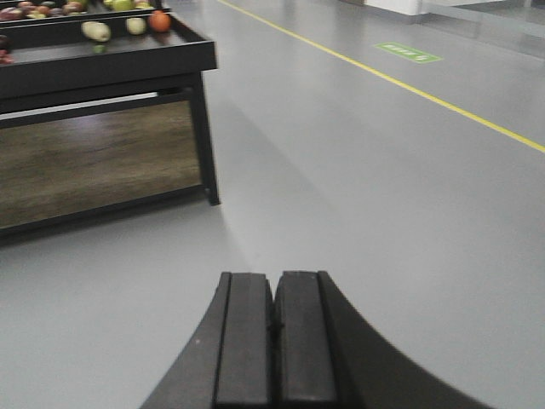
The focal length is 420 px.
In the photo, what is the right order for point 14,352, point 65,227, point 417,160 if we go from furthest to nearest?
point 417,160, point 65,227, point 14,352

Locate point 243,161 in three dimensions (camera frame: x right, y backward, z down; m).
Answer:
(-0.149, -2.203, -0.149)

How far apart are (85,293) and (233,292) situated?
1496 millimetres

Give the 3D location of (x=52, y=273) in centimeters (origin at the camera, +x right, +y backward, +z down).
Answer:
(-79.1, -153.0, 30.1)

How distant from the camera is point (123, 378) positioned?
1164 millimetres

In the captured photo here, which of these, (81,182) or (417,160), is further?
(417,160)

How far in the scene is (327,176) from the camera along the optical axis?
205.9 centimetres

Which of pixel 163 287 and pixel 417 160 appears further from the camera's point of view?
pixel 417 160

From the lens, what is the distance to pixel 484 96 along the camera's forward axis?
2936mm

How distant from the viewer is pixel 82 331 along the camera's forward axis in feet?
4.292

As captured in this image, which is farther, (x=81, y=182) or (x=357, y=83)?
(x=357, y=83)

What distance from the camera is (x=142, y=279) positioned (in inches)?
58.65

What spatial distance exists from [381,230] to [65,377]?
1.193 meters

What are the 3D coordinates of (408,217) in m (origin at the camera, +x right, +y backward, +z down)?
(0.574, -1.768, 0.117)

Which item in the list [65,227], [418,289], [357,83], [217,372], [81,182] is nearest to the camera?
[217,372]

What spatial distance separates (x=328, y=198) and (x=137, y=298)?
0.912 m

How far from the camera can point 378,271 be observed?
149.8 centimetres

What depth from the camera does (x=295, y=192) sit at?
1945 millimetres

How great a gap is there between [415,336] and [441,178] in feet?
3.250

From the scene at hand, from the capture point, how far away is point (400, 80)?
327.7cm

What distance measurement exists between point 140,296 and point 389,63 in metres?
3.037

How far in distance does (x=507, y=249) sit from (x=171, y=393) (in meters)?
1.762

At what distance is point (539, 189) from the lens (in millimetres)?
1929
